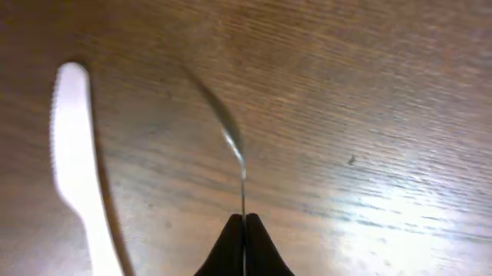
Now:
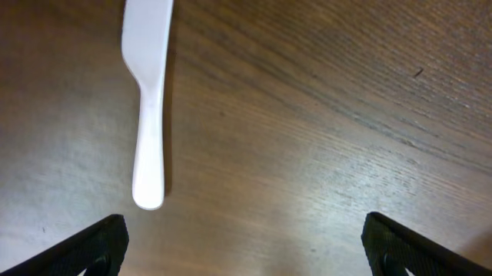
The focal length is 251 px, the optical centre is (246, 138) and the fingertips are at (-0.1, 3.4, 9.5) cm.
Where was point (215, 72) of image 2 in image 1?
[151, 191]
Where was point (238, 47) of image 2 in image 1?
[166, 167]
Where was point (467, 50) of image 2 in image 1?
[393, 131]
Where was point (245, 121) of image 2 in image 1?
[191, 229]
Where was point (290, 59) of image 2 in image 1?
[217, 169]
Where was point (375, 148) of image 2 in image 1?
[337, 233]
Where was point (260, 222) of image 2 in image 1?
out of view
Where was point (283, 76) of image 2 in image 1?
[215, 184]
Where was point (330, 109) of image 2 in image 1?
[273, 205]
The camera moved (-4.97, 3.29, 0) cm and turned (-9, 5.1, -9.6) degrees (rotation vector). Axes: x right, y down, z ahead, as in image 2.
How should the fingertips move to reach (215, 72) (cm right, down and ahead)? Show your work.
Same point in image 1: (151, 191)
Lens distortion: small
Corrected for the turn = (151, 191) rotated by (9, -5.1, 9.6) degrees = (122, 134)
Parallax in x = 122 - 215 = -93 px
Pixels from centre = 122 - 246 = -124 px
Depth = (focal length * move right - pixels from centre * move ahead) / parallax = (251 * (-4.97) - (-124) * 0) / (-93) = (-1247.47 - 0) / (-93) = -1247.47 / (-93) = 13.4 cm
Right of the camera = (x - centre x) * depth / focal length = (215 - 246) * 13.4 / 251 = -1.7 cm
Down from the camera = (y - centre y) * depth / focal length = (72 - 138) * 13.4 / 251 = -3.5 cm
From the fingertips = (right, down, depth) - fingertips = (-1.7, -3.5, 13.4) - (-0.1, 3.4, 9.5) = (-1.6, -6.9, 3.9) cm
Is that point where the fingertips would close? no
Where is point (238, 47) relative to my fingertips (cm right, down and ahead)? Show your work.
Same point in image 1: (166, 167)
Lens distortion: small
Corrected for the turn = (166, 167) rotated by (9, -5.1, 9.6) degrees = (140, 112)
Parallax in x = 140 - 238 = -98 px
Pixels from centre = 140 - 246 = -106 px
Depth = (focal length * move right - pixels from centre * move ahead) / parallax = (251 * (-4.97) - (-106) * 0) / (-98) = (-1247.47 - 0) / (-98) = -1247.47 / (-98) = 12.7 cm
Right of the camera = (x - centre x) * depth / focal length = (238 - 246) * 12.7 / 251 = -0.4 cm
Down from the camera = (y - centre y) * depth / focal length = (47 - 138) * 12.7 / 251 = -4.6 cm
From the fingertips = (right, down, depth) - fingertips = (-0.4, -4.6, 12.7) - (-0.1, 3.4, 9.5) = (-0.3, -8.0, 3.2) cm
Is that point where the fingertips would close? no
